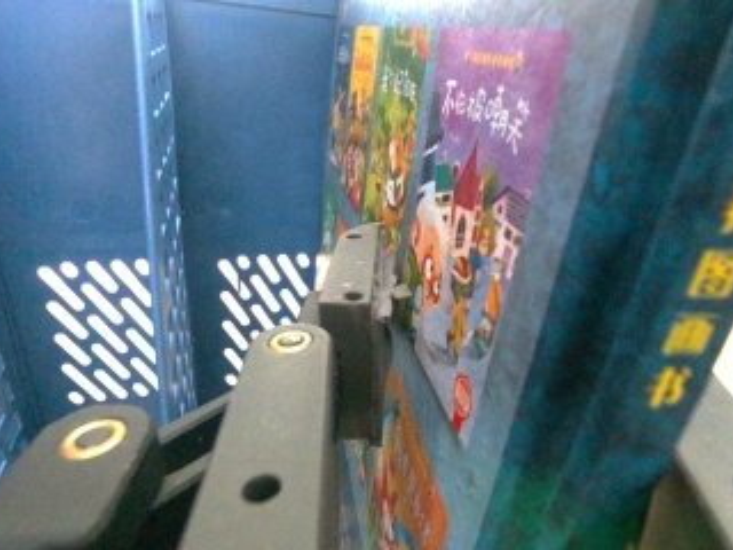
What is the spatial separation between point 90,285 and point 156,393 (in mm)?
76

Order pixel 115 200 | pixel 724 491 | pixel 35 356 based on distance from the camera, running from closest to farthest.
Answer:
pixel 724 491, pixel 115 200, pixel 35 356

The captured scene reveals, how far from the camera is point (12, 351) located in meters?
0.259

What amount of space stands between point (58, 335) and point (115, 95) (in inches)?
5.09

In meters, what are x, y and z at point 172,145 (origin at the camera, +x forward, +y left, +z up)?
(0.231, 0.086, 0.058)

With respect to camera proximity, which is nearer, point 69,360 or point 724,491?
point 724,491

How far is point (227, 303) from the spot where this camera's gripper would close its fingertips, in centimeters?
20.1

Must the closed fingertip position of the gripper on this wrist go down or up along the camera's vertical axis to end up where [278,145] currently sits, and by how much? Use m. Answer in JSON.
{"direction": "up", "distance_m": 0.071}

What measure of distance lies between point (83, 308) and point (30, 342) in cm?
3.1

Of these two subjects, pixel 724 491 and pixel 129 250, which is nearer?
pixel 724 491

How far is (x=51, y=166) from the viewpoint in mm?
231

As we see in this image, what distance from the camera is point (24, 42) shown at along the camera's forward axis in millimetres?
208

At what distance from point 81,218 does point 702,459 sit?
26.3cm

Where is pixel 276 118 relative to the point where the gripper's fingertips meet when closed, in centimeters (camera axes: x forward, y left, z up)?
(13.6, 6.4, 8.3)

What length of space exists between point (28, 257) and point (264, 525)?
0.827 ft

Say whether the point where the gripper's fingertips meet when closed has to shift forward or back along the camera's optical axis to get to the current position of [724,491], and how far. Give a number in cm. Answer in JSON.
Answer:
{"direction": "back", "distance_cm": 6.2}

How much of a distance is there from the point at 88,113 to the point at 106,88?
0.014 metres

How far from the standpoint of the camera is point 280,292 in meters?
0.289

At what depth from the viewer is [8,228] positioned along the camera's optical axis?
239mm

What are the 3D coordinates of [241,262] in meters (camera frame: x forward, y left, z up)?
(0.277, 0.067, 0.007)

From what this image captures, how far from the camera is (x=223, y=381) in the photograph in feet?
1.006

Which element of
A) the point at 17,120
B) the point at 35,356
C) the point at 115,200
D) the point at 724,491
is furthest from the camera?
the point at 35,356

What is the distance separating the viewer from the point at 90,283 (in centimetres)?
26.2

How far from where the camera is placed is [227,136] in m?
0.247

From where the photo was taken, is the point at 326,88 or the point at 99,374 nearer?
the point at 326,88

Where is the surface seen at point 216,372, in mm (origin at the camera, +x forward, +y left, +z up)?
(303, 88, -58)

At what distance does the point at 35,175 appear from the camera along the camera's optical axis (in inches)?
9.11
